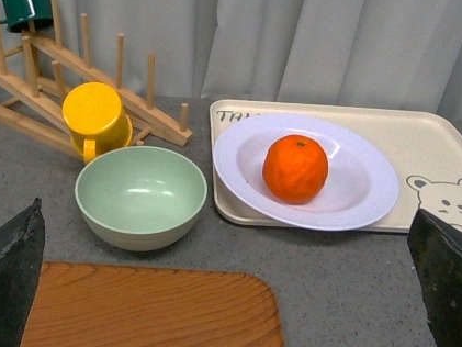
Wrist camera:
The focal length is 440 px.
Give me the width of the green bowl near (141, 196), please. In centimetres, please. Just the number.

13.2

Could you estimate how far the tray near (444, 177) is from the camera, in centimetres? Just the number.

60.0

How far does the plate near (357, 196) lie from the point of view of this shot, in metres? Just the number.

0.543

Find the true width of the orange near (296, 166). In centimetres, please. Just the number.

7.2

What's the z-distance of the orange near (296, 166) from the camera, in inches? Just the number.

19.4

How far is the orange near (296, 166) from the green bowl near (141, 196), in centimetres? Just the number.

18.1

